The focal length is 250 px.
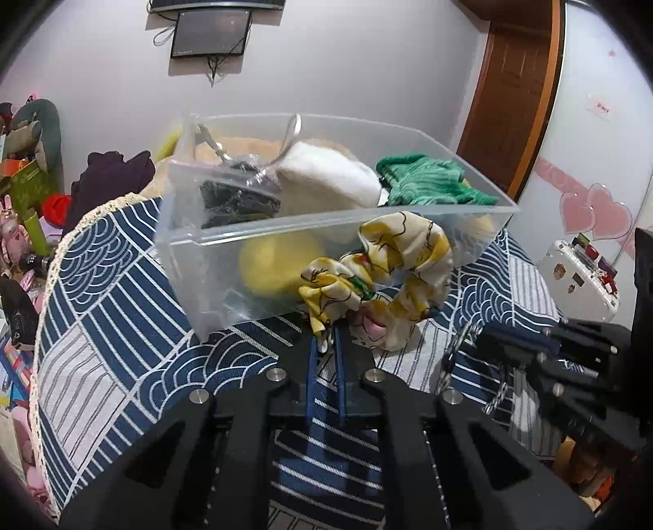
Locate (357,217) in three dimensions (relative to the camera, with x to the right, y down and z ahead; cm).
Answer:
(1.3, -1.9, 10.2)

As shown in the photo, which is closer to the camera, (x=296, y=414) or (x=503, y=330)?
(x=296, y=414)

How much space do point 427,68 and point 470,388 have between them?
2.11 m

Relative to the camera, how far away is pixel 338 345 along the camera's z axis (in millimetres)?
100

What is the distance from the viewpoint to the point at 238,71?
1.01 m

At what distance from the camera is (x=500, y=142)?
1.50 m

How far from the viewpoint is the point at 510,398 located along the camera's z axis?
0.418 ft

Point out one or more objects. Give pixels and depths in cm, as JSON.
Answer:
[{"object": "scrunchie", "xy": [381, 272], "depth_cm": 11.0}]

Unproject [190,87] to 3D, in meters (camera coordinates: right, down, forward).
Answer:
(-0.739, -0.958, 0.958)

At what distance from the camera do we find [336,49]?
111.0cm

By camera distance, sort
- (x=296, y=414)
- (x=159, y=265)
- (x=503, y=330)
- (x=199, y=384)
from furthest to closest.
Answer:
(x=159, y=265) → (x=503, y=330) → (x=199, y=384) → (x=296, y=414)

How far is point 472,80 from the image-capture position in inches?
59.79

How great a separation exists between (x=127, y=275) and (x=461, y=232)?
0.788 feet

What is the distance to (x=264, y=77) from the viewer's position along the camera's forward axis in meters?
1.10

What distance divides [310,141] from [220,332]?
0.626 feet

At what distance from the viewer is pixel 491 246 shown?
0.24 m

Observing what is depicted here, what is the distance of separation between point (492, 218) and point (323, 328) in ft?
0.51

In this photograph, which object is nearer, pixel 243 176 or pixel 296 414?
pixel 296 414
